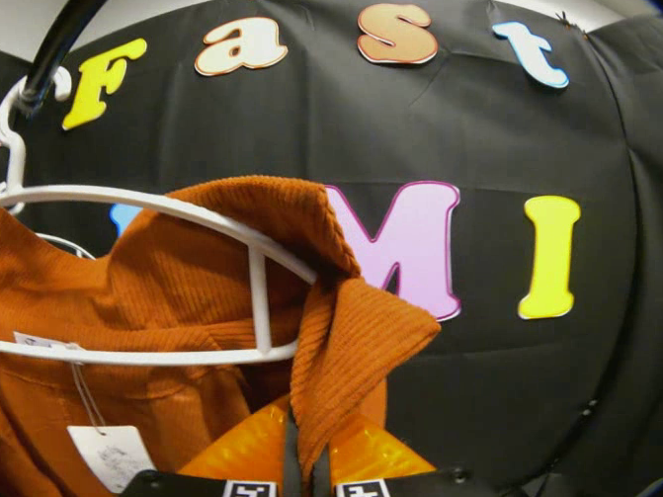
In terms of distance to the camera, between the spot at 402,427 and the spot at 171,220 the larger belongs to the spot at 402,427.
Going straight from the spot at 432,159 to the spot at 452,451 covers seventy-five centimetres.
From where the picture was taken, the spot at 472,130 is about sixty centimetres away.
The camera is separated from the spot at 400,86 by sixty-one centimetres.
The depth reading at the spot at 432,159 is fifty-nine centimetres.
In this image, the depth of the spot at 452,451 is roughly fifty-seven centimetres.
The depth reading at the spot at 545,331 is fifty-seven centimetres.
